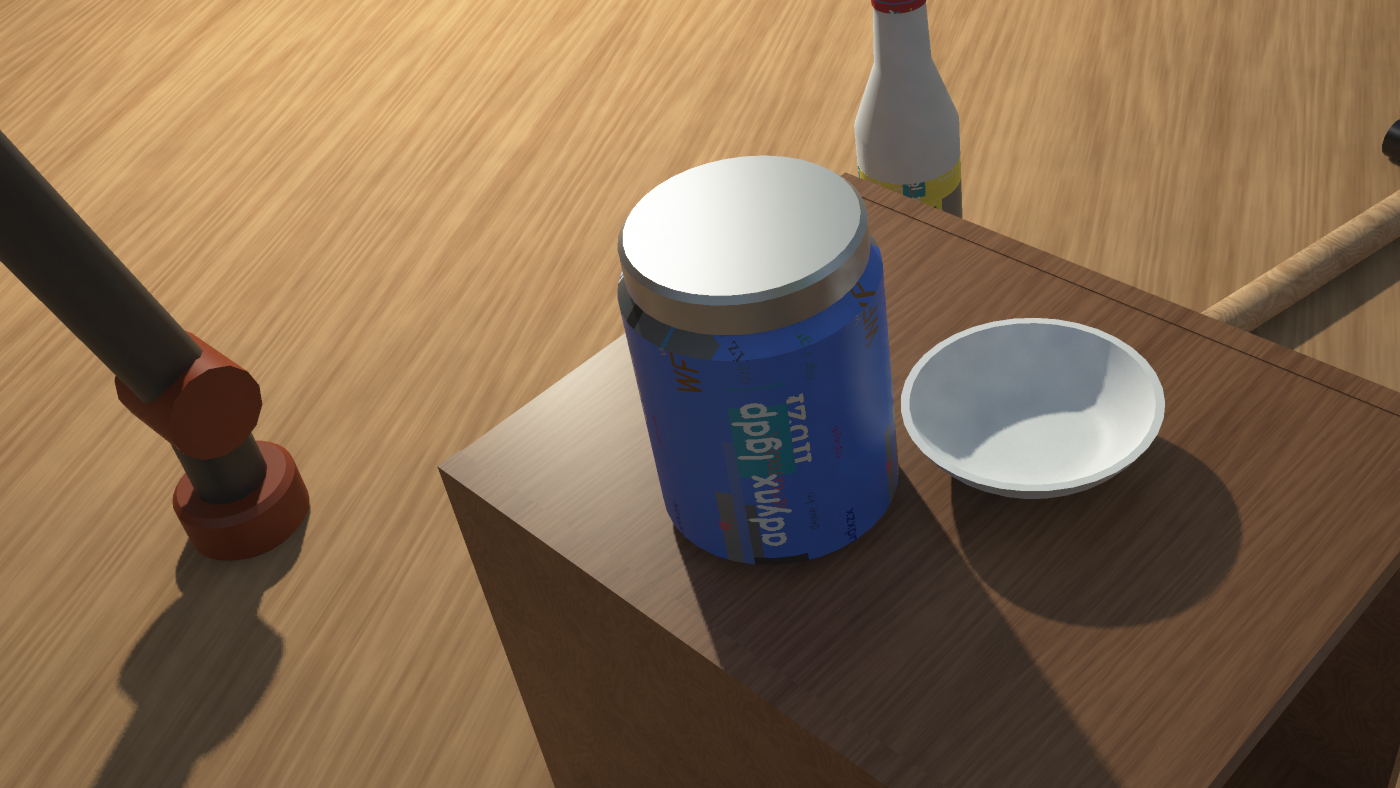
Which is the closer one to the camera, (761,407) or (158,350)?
(761,407)

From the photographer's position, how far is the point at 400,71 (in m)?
1.284

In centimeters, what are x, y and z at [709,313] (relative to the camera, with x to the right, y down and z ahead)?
(0.3, -2.3, 42.1)

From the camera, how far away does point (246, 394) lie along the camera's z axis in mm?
803

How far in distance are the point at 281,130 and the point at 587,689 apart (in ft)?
2.639

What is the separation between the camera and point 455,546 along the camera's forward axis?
2.745 feet

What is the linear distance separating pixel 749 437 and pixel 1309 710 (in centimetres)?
32.3

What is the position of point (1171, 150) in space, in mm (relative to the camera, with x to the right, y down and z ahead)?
(330, -170, 1026)

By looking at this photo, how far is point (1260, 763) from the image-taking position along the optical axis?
648 millimetres

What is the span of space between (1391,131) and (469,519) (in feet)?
2.340

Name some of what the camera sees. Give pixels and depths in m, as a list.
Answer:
- bowl (1032,407): 0.526 m

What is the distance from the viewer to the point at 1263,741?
2.152ft

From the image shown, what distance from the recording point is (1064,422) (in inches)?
20.38

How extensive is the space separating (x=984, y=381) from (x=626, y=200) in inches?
22.99

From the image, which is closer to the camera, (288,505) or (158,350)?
(158,350)

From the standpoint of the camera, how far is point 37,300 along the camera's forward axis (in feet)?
3.586

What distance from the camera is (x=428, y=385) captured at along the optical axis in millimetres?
950

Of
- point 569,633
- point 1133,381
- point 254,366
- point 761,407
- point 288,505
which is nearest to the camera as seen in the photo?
point 761,407
